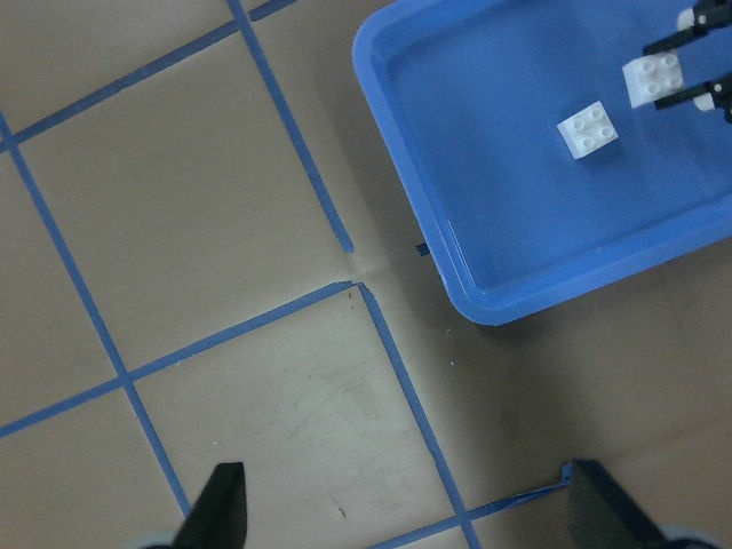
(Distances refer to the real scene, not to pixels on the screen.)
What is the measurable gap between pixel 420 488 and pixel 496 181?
283mm

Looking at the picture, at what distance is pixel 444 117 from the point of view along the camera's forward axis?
0.45 metres

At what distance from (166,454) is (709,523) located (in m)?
0.50

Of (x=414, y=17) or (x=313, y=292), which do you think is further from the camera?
(x=313, y=292)

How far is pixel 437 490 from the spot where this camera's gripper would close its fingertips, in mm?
354

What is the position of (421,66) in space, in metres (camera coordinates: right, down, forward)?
(0.044, -0.175, 0.442)

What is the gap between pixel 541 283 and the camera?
44.2 centimetres

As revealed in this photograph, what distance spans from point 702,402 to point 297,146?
41.3cm

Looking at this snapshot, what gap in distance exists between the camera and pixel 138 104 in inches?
18.33

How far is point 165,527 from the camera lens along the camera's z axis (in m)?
0.51

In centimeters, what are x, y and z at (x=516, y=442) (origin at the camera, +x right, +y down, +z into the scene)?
(13.1, 14.7, 47.3)

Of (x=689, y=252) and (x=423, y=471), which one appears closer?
(x=689, y=252)

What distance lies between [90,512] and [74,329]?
0.18 metres

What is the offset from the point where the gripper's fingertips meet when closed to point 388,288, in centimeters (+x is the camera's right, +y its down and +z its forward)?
(0.5, -4.7, 30.7)

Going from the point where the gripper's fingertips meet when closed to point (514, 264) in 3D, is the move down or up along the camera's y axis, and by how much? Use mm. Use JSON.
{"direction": "up", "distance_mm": 68}

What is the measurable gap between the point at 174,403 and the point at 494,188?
1.144ft

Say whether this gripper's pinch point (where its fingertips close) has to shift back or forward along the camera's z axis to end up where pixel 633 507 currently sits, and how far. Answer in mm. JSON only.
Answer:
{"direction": "back", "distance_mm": 42}

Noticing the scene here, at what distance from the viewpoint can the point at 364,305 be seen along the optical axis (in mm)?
470

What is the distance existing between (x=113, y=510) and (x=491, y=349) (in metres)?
0.39

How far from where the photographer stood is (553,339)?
18.12 inches

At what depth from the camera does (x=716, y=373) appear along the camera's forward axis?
452mm

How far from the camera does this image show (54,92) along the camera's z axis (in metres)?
0.47

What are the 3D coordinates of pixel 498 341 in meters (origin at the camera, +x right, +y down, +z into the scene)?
(0.113, 0.057, 0.464)

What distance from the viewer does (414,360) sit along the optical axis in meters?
0.47
